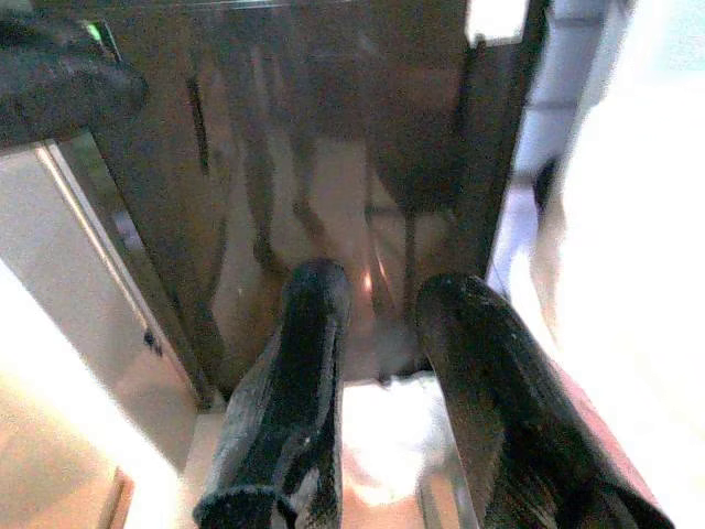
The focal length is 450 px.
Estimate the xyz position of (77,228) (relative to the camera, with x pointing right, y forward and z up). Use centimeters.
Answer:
(-33.8, 54.6, 3.8)

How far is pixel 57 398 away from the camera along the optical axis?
0.564 meters

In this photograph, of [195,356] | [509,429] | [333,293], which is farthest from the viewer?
[195,356]

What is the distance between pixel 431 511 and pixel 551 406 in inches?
30.74

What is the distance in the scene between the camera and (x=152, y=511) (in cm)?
72.2

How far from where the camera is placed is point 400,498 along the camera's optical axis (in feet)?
2.428

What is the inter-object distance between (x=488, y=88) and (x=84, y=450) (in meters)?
0.765

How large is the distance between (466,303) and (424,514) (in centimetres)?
77.0

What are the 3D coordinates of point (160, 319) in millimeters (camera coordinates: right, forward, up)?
(-288, 666, -89)

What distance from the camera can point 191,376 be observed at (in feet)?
2.527

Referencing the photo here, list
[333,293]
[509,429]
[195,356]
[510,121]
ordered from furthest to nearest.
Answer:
[195,356]
[510,121]
[333,293]
[509,429]

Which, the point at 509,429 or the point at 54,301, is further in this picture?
the point at 54,301

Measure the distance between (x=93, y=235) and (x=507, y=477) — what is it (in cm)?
61.1

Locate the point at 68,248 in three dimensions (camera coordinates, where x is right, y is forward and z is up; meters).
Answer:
(-0.341, 0.533, 0.013)

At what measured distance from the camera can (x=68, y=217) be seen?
530mm

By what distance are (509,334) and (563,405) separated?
0.045 ft

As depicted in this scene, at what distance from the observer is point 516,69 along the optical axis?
434 mm

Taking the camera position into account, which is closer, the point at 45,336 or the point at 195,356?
the point at 45,336

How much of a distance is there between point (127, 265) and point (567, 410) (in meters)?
0.617

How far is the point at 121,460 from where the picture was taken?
71.8 centimetres

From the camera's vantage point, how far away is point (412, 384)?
82.4 cm

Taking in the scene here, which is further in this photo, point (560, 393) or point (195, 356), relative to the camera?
point (195, 356)

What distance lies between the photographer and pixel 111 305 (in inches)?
24.56
